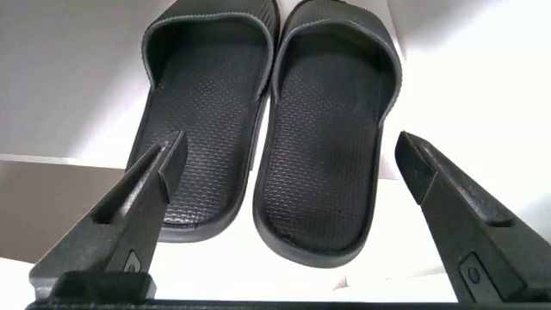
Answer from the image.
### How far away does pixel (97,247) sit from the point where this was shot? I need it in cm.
I'd estimate 6.6 cm.

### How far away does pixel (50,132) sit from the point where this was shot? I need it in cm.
I'd estimate 19.7 cm.

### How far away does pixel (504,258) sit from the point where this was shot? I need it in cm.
I'd estimate 6.8 cm.

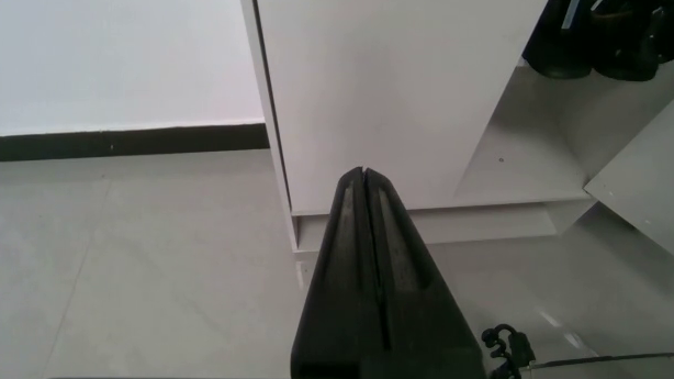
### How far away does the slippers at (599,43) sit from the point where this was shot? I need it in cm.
I'd estimate 33.3 cm.

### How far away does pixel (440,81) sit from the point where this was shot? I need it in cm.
I'd estimate 32.0 cm.

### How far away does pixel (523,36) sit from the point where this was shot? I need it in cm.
I'd estimate 29.0 cm.

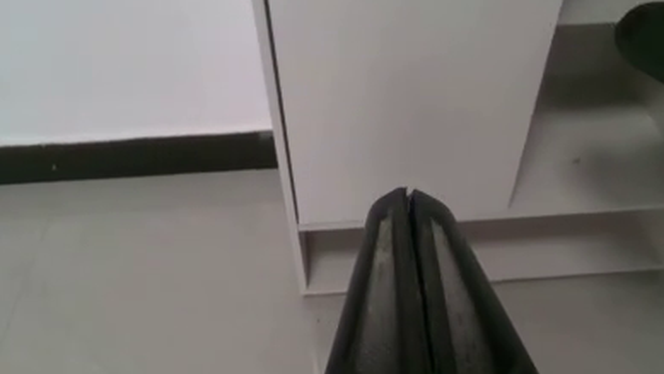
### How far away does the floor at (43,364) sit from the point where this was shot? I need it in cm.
I'd estimate 60.0 cm.

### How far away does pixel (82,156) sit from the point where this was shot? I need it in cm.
I'd estimate 75.8 cm.

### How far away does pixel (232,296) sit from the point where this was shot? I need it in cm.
I'd estimate 65.2 cm.

